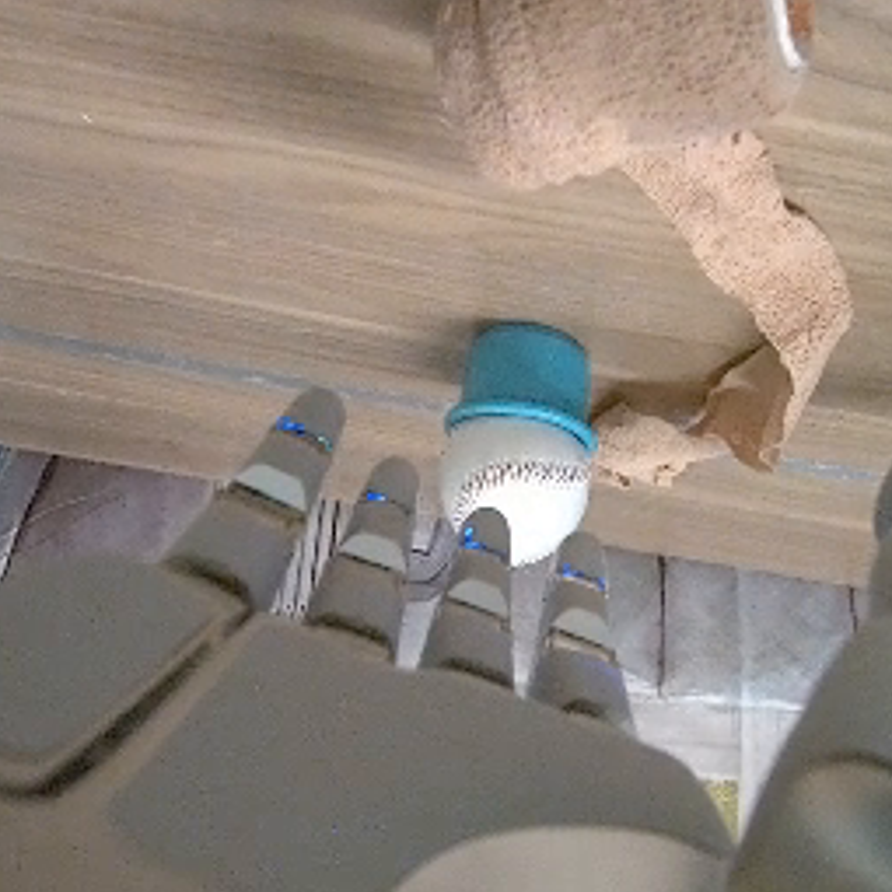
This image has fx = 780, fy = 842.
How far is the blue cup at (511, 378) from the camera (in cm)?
36.1
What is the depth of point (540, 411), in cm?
34.6
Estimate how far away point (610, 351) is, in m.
0.381
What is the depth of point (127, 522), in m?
0.693
